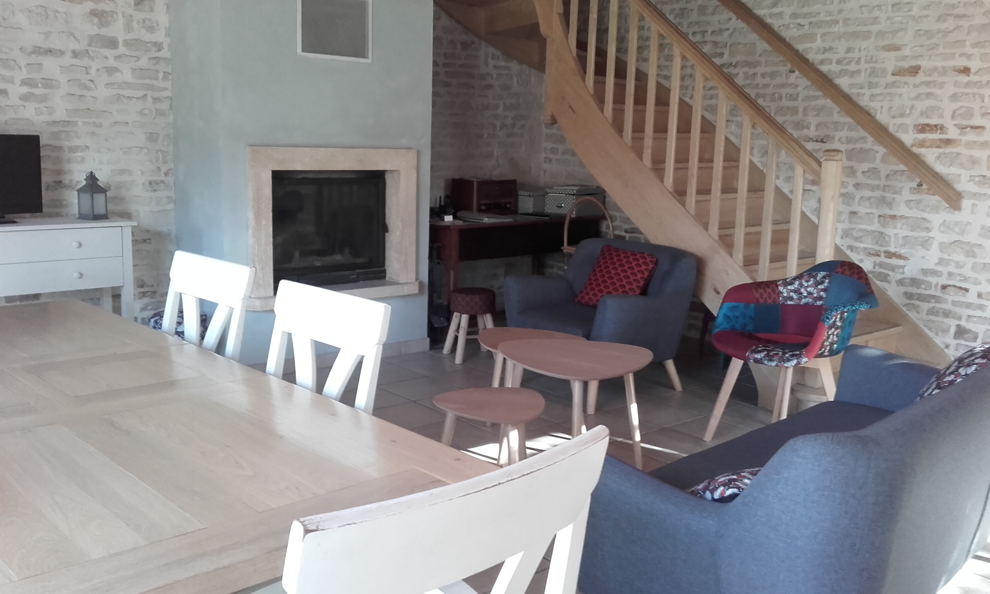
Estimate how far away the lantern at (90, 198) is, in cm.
404.0
